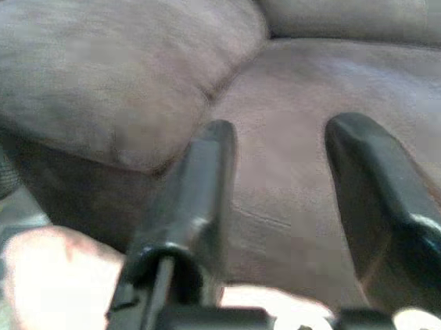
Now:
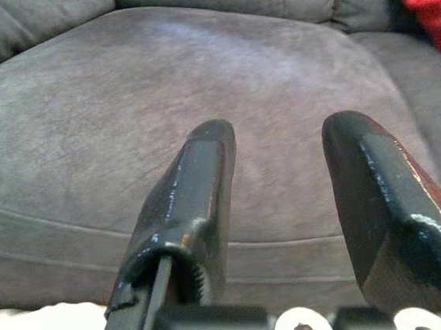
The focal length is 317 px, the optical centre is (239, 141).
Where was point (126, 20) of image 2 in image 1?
[296, 56]
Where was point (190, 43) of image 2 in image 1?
[368, 81]
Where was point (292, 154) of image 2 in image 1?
out of view
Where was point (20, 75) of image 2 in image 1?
[245, 109]
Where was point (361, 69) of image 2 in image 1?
out of view
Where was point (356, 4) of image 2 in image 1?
out of view
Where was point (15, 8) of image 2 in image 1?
[225, 53]
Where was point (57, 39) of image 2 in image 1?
[252, 76]
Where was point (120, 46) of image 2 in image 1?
[309, 84]
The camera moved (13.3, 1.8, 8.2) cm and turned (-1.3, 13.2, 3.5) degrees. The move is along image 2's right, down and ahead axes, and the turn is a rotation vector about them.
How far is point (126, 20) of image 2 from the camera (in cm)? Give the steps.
Same point in image 1: (296, 56)
Lens distortion: small
Without the rotation = (296, 56) rotated by (1.3, -13.2, -3.5) degrees = (217, 48)
Parallax in x = 217 - 126 = 91 px
Pixels from centre = 217 - 239 = -22 px
Depth = (focal length × move right - pixels from centre × move ahead) / parallax = (317 × 13.3 - (-22) × 8.2) / 91 = (4216.1 - (-180.4)) / 91 = 4396.5 / 91 = 48.3 cm
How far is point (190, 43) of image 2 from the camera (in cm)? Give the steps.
Same point in image 1: (368, 81)
Lens distortion: small
Without the rotation = (368, 81) rotated by (1.3, -13.2, -3.5) degrees = (286, 72)
Parallax in x = 286 - 190 = 96 px
Pixels from centre = 286 - 239 = 47 px
Depth = (focal length × move right - pixels from centre × move ahead) / parallax = (317 × 13.3 - 47 × 8.2) / 96 = (4216.1 - 385.4) / 96 = 3830.7 / 96 = 39.9 cm
